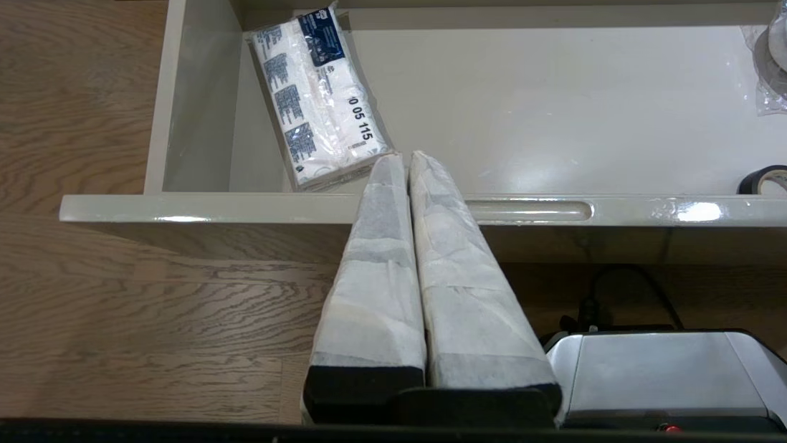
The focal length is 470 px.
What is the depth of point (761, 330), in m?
0.807
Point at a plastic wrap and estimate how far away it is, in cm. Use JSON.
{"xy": [330, 125], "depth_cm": 49.2}
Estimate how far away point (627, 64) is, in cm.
53.9
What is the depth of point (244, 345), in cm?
85.7
